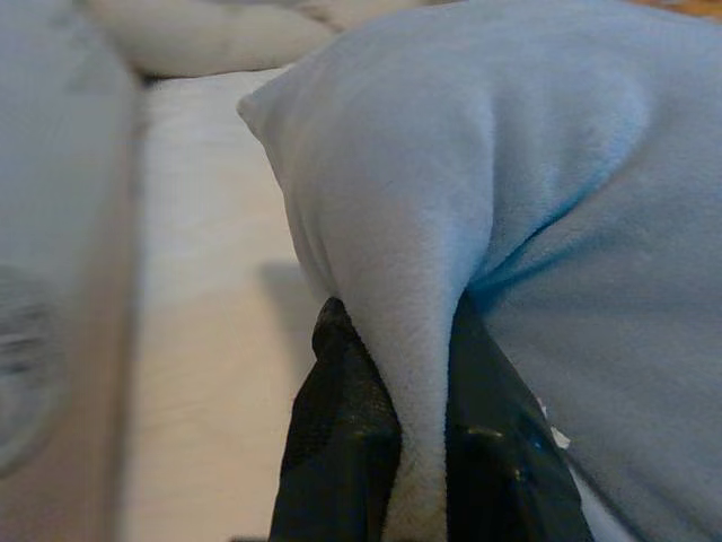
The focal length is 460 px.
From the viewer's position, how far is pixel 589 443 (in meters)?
0.077

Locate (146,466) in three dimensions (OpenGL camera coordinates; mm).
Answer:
(-140, -120, -289)

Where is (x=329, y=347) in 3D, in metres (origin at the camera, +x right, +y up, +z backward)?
(-0.006, -0.011, -0.070)

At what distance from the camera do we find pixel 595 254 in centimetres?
8.8

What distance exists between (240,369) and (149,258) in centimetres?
19.0

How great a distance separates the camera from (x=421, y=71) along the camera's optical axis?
0.106m

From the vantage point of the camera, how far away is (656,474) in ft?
0.229

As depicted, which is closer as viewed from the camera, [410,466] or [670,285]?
[410,466]

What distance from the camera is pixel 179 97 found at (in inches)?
33.85

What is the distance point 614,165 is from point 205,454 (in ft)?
0.952

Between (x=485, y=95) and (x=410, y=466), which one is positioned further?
(x=485, y=95)

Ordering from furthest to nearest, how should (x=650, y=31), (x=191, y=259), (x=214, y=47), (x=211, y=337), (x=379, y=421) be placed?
(x=214, y=47)
(x=191, y=259)
(x=211, y=337)
(x=650, y=31)
(x=379, y=421)

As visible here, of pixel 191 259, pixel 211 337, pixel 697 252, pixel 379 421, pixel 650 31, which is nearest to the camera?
pixel 379 421

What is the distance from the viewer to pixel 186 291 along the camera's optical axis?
417mm

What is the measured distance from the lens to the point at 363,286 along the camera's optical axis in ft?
0.236

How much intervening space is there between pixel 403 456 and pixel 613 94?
0.269 ft

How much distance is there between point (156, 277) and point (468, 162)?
0.416 m

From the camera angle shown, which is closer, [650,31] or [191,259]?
[650,31]

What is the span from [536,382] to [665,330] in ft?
0.077

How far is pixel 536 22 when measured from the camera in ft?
0.376

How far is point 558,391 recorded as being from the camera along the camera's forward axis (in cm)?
8.4

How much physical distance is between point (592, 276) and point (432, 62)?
61 mm

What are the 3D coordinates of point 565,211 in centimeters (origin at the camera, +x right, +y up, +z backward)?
(3.8, 1.2, -8.8)
